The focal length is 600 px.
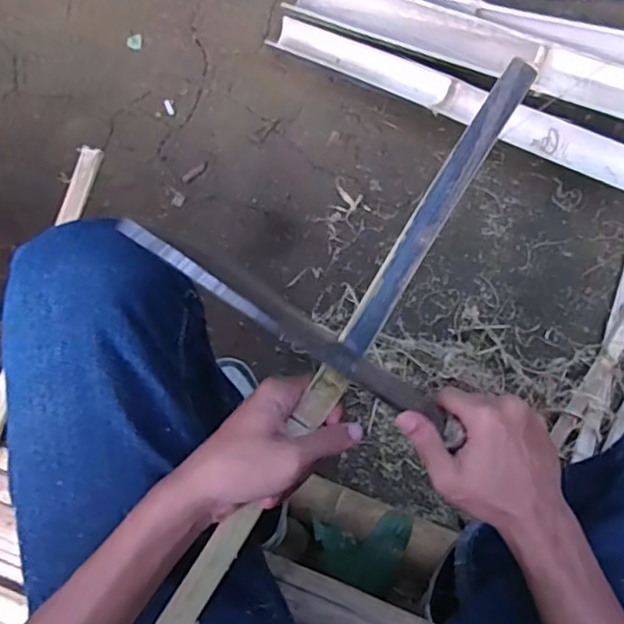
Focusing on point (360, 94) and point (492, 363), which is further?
point (360, 94)

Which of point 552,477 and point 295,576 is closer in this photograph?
point 552,477

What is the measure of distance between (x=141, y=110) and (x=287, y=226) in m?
0.360

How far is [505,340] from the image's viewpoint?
97.1cm

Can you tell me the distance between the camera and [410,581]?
2.964 feet

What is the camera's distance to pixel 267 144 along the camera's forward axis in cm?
114.2

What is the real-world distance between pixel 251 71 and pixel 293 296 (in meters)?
0.456

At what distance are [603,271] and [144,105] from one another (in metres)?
0.895

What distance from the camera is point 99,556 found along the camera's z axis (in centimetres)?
37.8

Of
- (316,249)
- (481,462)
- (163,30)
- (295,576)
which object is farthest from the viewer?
(163,30)

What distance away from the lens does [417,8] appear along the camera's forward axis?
110.0 cm

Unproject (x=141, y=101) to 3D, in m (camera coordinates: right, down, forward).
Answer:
(-0.309, -0.394, 1.193)

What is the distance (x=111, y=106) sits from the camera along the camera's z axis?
1.200 metres

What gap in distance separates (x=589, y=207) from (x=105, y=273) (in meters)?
0.875

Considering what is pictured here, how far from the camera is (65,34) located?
1.245m

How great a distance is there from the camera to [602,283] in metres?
0.972

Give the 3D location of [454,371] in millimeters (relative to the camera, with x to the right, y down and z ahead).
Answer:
(231, 96, 939)

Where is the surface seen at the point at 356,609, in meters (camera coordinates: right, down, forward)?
(0.043, 0.270, 0.544)

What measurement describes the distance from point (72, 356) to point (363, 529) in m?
0.510

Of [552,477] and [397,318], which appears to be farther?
[397,318]

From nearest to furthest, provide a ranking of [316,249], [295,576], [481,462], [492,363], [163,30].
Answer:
[481,462], [295,576], [492,363], [316,249], [163,30]

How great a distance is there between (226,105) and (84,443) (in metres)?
0.904

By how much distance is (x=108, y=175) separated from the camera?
1175mm
